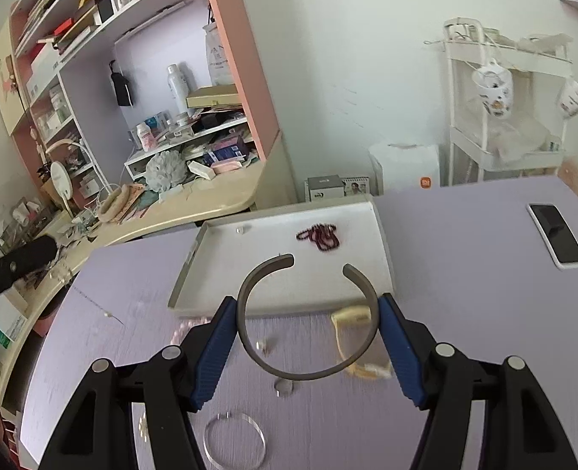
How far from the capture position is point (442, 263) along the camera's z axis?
0.957ft

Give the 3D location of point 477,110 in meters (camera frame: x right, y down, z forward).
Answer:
(0.512, -0.346, 0.520)

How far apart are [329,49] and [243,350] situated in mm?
813

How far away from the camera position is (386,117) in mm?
778

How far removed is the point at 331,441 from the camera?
0.18m

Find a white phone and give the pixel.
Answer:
[556,233]

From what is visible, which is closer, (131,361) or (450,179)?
(131,361)

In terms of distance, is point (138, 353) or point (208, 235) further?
point (208, 235)

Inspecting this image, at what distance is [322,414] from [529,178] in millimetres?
553

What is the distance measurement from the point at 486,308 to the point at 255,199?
19.12 inches

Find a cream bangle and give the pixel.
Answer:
[358,339]

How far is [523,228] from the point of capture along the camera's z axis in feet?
0.92

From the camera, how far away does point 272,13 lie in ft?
1.92

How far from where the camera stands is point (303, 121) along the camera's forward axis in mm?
830

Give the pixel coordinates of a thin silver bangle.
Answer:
(235, 445)

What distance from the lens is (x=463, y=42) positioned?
42.4cm

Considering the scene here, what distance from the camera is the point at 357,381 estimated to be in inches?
8.75

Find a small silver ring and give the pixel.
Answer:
[241, 230]

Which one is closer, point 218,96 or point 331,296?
point 331,296

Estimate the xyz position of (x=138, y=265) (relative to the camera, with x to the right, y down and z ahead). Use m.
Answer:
(-0.305, 0.061, 0.466)

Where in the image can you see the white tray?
(266,301)

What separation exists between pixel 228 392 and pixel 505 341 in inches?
12.15

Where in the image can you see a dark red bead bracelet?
(321, 235)
